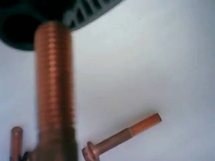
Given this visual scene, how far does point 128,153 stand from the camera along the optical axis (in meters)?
0.187

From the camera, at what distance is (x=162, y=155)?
18.5 cm

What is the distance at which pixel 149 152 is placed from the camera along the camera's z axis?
186mm

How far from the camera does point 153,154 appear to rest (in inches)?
7.28

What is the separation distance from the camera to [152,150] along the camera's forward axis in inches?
7.38

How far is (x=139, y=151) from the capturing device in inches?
7.37
